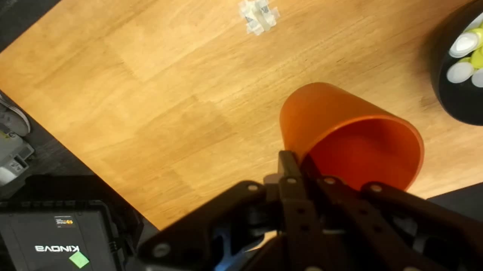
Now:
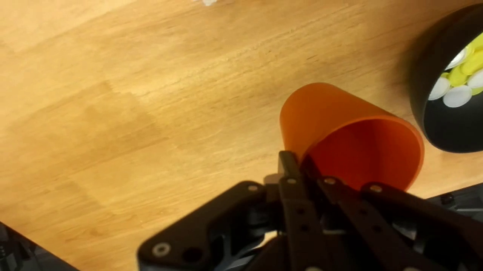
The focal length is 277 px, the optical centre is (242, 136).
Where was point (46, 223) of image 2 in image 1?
[156, 203]
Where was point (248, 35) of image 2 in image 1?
[289, 51]
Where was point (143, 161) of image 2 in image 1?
[220, 152]
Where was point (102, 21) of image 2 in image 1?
[192, 55]
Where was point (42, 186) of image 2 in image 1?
[154, 174]
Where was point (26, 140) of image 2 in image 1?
[146, 140]
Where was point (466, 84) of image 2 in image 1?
out of view
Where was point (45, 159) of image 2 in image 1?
[156, 153]
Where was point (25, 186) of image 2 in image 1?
[143, 174]
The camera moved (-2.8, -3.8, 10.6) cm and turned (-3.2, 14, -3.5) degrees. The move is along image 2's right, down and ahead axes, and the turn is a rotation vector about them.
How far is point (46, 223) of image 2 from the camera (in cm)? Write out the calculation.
Match in image 1: (156, 203)
Lens distortion: small
Without the rotation = (156, 203) rotated by (3.2, -14, 3.5) degrees = (72, 186)
Shift in y = 186 - 223 = -37 px
Pixels from centre = 186 - 136 = 50 px
Depth = (focal length * move down - pixels from centre * move ahead) / shift = (277 * (-3.8) - 50 * 10.6) / (-37) = (-1052.6 - 530) / (-37) = -1582.6 / (-37) = 42.8 cm
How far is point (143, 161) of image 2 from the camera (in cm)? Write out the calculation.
Match in image 1: (220, 152)
Lens distortion: small
Without the rotation = (220, 152) rotated by (3.2, -14, 3.5) degrees = (149, 133)
Shift in y = 133 - 161 = -28 px
Pixels from centre = 133 - 136 = -3 px
Depth = (focal length * move down - pixels from centre * move ahead) / shift = (277 * (-3.8) - (-3) * 10.6) / (-28) = (-1052.6 - (-31.8)) / (-28) = -1020.8 / (-28) = 36.5 cm
